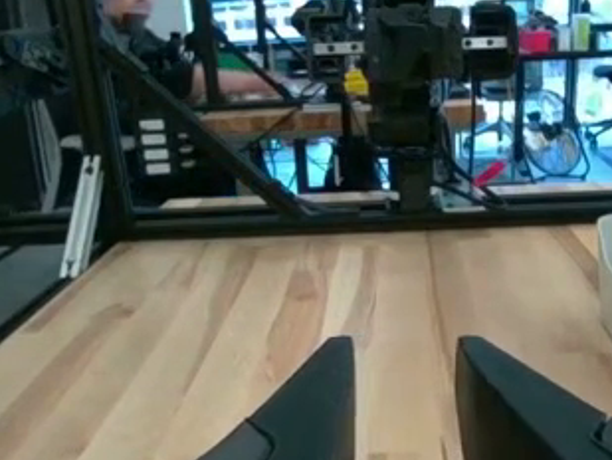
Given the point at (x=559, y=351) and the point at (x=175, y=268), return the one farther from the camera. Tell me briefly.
Farther: the point at (x=175, y=268)
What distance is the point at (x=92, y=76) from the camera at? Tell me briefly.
29.2 inches or so.
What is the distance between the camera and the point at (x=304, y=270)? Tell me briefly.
It's roughly 26.0 inches from the lens.
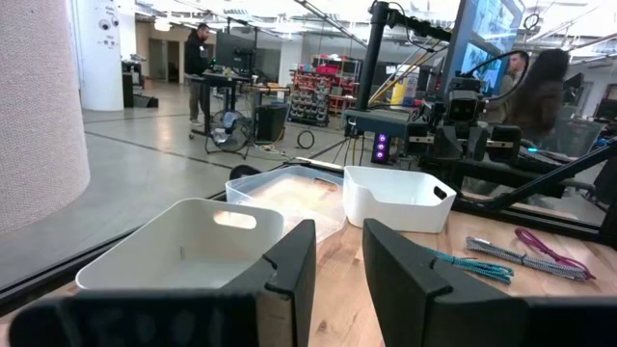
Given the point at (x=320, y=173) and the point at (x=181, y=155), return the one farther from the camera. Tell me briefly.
Farther: the point at (x=181, y=155)
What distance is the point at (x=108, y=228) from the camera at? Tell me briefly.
72.2 inches or so.
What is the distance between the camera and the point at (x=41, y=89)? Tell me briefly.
It's roughly 5.9 inches from the lens.
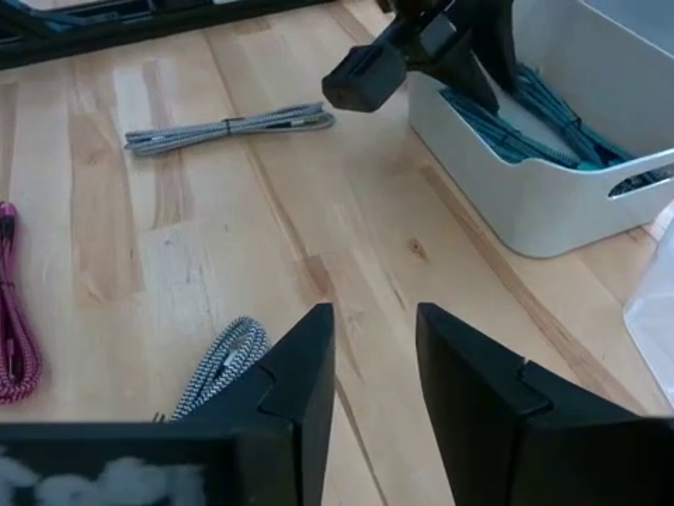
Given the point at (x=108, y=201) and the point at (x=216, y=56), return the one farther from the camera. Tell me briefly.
Farther: the point at (x=216, y=56)
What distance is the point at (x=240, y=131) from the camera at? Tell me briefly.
14.8 inches or so.
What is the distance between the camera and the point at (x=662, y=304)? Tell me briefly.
It's roughly 9.3 inches from the lens.
